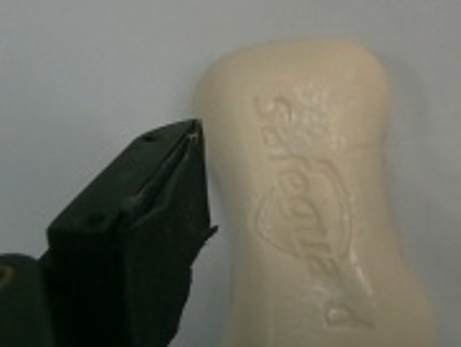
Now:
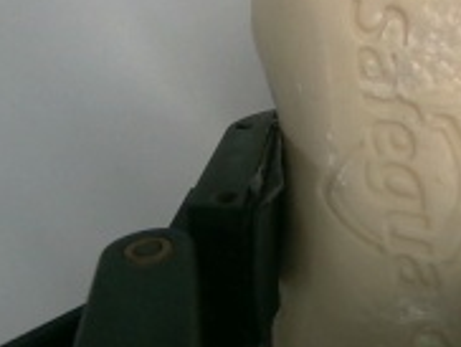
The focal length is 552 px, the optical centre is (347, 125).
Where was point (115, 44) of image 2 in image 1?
[155, 43]
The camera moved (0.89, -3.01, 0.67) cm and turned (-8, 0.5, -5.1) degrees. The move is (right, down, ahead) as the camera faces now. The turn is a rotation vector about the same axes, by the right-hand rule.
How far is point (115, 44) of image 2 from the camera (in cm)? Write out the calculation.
Same point in image 1: (155, 43)
Lens distortion: small
Without the rotation = (155, 43) rotated by (8, -0.5, 5.1) degrees = (155, -56)
Shift in y = -56 - 44 = -100 px
Pixels from centre = -56 - 125 = -181 px
Depth = (focal length * move down - pixels from centre * move ahead) / shift = (552 * (-3.01) - (-181) * 0.67) / (-100) = (-1661.52 - (-121.27)) / (-100) = -1540.25 / (-100) = 15.4 cm
